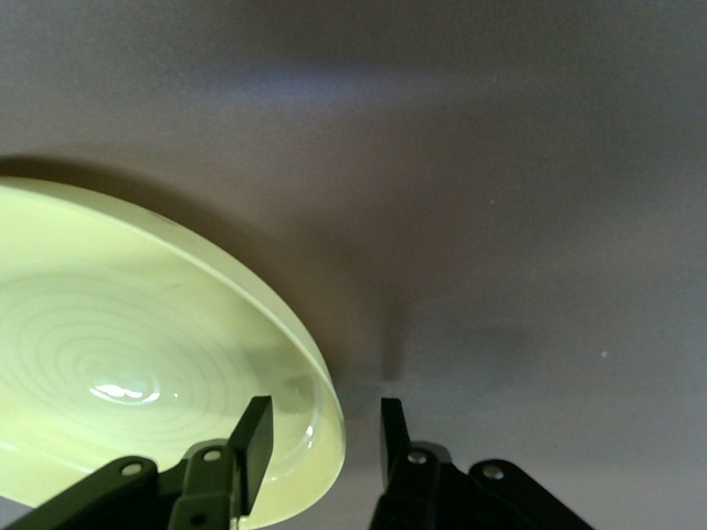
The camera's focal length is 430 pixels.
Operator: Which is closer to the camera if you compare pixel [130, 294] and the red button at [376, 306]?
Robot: I can't see the red button here.
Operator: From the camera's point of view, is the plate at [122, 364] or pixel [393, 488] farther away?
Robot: the plate at [122, 364]
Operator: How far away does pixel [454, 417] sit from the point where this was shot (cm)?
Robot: ~16.5 cm
